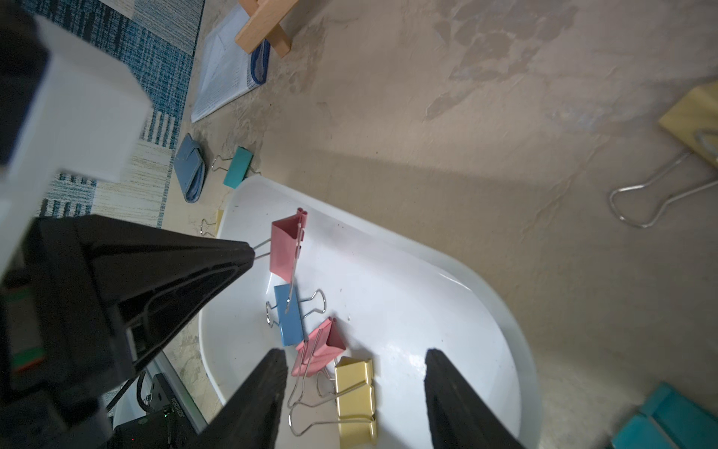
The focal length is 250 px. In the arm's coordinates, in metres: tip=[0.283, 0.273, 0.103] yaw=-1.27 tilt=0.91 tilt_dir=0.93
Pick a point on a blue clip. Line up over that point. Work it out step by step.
Blue clip: pixel (289, 318)
Spot straight below the gripper: (439, 331)
Error right in the image: about -0.135 m
Error up in the image: about -0.001 m
Image right, in the arm's axes = (cos(yaw), sin(yaw)) = (cos(-1.27), sin(-1.27)) = (0.296, -0.955)
Image up, in the arm's axes = (-sin(yaw), cos(yaw)) = (0.955, 0.296)
Move = error right * image right + error up * image up = -0.135 * (0.296, -0.955) + (-0.001) * (0.955, 0.296) = (-0.041, 0.129) m
New position = tip + move = (0.283, 0.273) + (-0.041, 0.129) = (0.242, 0.402) m
Length of the move = sqrt((-0.041)^2 + 0.129^2) = 0.135 m
Lined up to begin with (within 0.02 m)? 0.135 >= 0.02, so no
